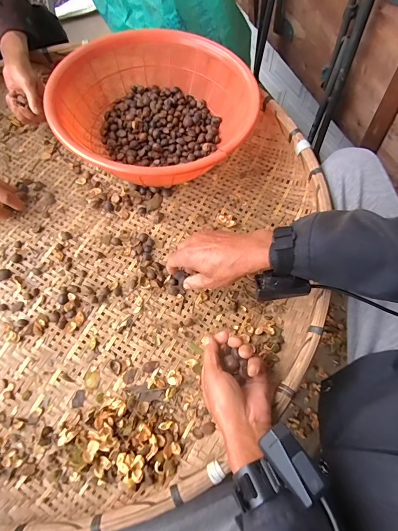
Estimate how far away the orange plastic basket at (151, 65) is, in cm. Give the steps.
Edges: (43, 105), (260, 105)
Physical size ≈ 38.8 cm
Apparent size = 260 - 43 = 217 px
Focal length ≈ 330 px
Distance from the camera = focal length * physical size / apparent size = 330 * 38.8 / 217 = 59.0 cm
